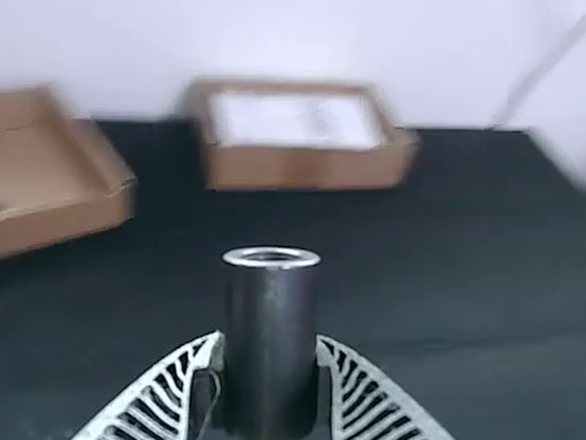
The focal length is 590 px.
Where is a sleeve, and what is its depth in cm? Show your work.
Pixel: (272, 320)
Opposite edges: (224, 343), (316, 347)
Size in pixels = sqrt((316 - 224)**2 + (347 - 343)**2) = 92 px
Physical size ~ 2.0 cm
Depth = focal length * physical size / size in pixels = 590 * 2.0 / 92 = 12.8 cm
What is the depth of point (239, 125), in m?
0.536
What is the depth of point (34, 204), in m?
0.463
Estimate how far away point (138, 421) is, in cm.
10.5
